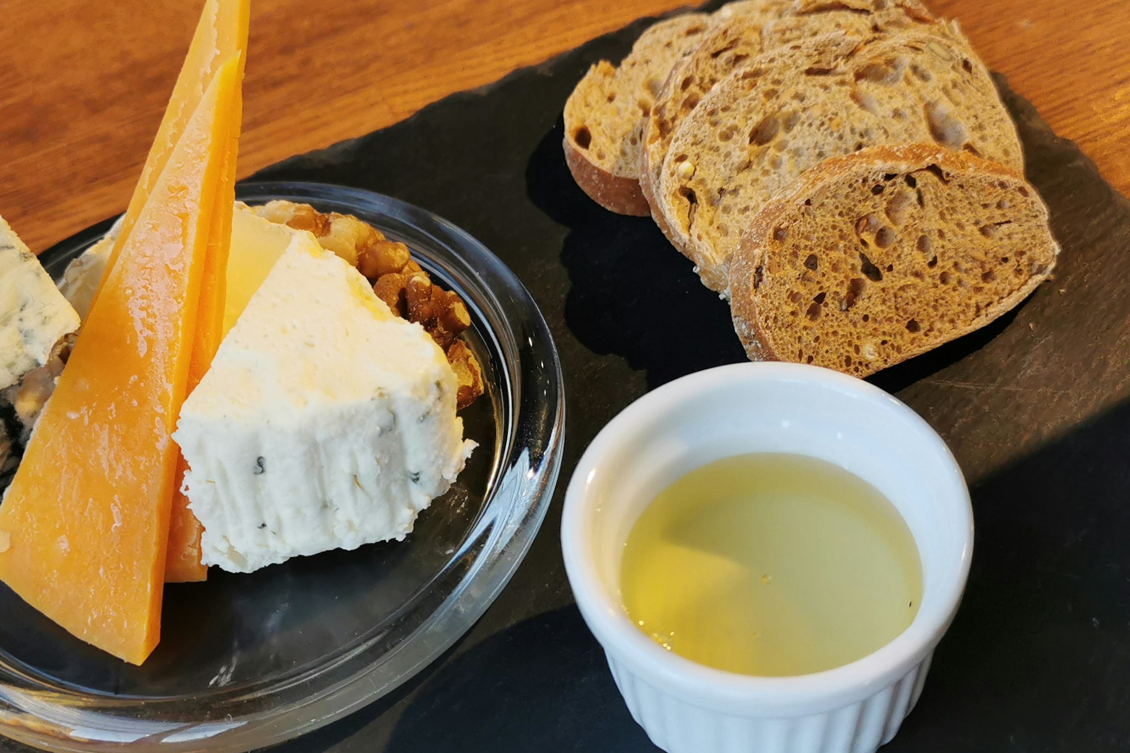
the orange cheddar wedge at [123, 409] distance from viewpoint (m): 0.244
the crumbly white cheese at [316, 419] depth from viewpoint (m): 0.235
line length the orange cheddar wedge at [123, 409] to the crumbly white cheese at [316, 419] (m): 0.034
point [659, 552] ↔ the clear glass plate at [261, 617] distance (m): 0.071
